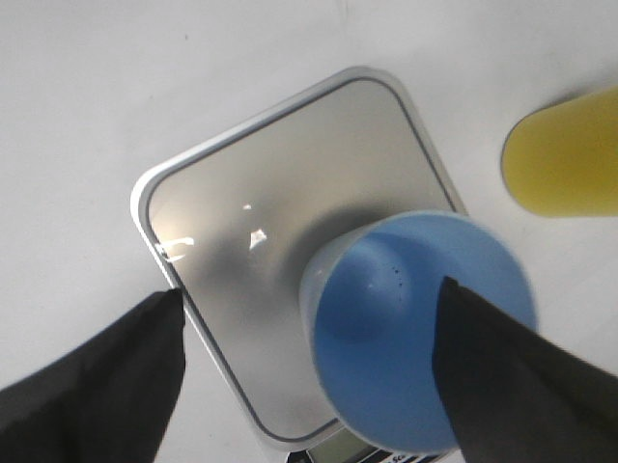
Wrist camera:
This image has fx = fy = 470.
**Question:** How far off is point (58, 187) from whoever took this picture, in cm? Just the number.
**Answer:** 23

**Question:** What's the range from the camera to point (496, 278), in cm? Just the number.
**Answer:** 16

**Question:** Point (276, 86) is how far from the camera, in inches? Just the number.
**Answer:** 10

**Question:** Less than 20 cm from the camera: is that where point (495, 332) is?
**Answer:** yes

